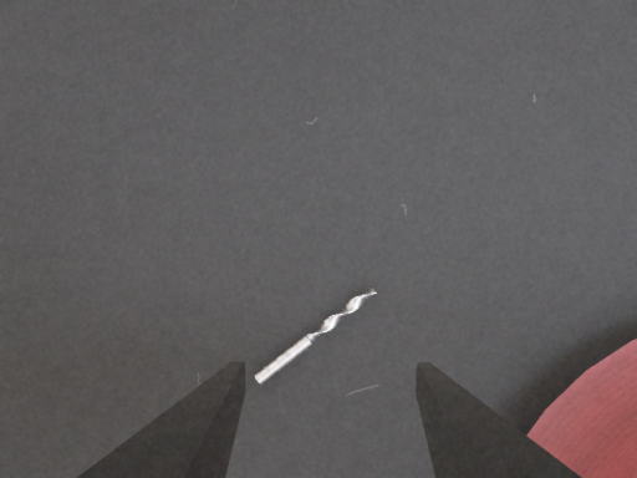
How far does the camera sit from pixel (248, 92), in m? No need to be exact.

0.25 m

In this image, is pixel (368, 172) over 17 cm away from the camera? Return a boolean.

True

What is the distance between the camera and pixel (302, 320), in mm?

240 mm

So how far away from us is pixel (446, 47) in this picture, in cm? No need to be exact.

26 cm

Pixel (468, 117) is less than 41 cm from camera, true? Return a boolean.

True

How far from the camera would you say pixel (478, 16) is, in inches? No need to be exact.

10 in

